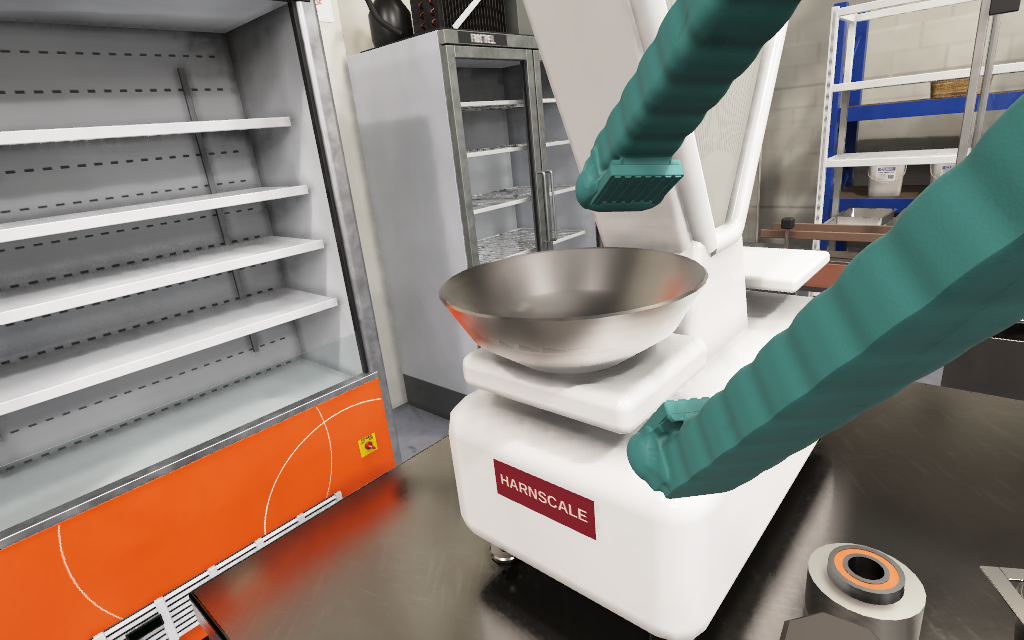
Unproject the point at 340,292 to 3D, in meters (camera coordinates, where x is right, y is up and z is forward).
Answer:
(-0.640, 0.103, 2.045)

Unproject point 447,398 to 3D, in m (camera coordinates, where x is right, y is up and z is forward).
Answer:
(-0.347, -0.422, 2.947)

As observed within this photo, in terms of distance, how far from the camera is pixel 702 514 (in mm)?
360

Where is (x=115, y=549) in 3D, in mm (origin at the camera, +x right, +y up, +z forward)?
(-1071, -620, 1480)

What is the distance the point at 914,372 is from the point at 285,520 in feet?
6.650

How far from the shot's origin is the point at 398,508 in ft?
2.112

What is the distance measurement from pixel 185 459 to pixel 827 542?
1.637m

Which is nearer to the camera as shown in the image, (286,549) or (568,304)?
(568,304)

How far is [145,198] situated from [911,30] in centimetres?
598.9

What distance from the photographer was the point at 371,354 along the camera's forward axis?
202.0cm

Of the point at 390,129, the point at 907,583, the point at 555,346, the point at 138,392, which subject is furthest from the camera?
the point at 390,129

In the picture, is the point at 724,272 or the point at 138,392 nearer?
the point at 724,272

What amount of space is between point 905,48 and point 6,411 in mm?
6489

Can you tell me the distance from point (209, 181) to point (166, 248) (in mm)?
291

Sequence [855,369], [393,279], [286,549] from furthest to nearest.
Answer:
[393,279]
[286,549]
[855,369]

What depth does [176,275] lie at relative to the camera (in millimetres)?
1650

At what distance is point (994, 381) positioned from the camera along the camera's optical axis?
1.703m

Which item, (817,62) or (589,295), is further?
(817,62)

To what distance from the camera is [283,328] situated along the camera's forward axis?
7.714ft

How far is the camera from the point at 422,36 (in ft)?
7.431

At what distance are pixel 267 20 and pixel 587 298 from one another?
186.2 cm

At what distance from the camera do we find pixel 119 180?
6.053 feet

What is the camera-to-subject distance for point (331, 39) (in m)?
2.584
